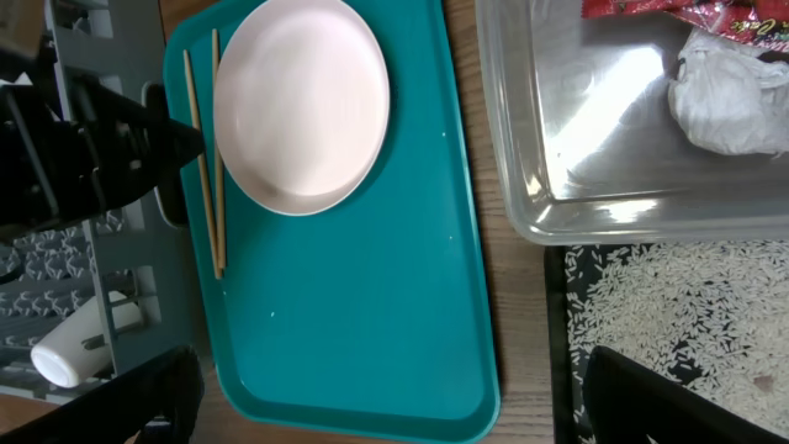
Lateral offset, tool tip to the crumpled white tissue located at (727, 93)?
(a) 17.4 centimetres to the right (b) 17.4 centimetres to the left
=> (a) 17.4 centimetres to the right
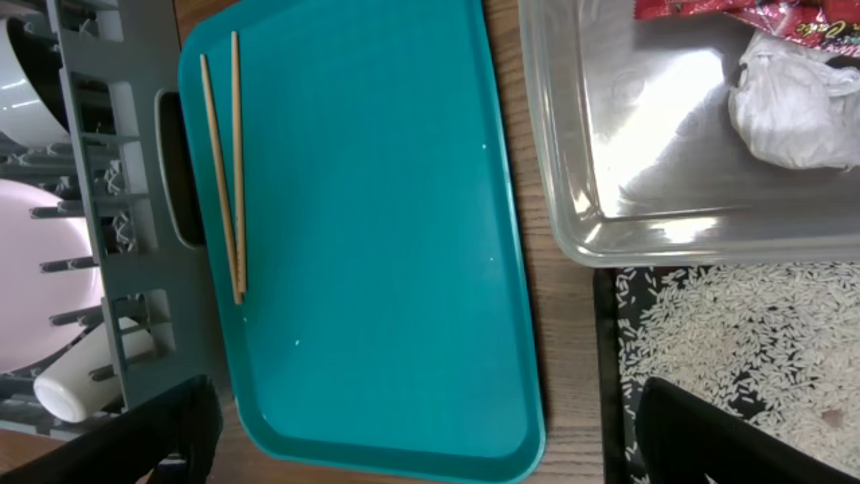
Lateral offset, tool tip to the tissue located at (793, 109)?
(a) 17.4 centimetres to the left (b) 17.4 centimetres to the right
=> (b) 17.4 centimetres to the right
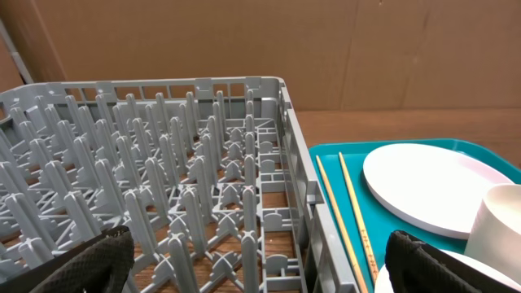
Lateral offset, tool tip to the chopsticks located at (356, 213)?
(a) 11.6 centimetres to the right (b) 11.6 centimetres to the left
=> (a) 11.6 centimetres to the right
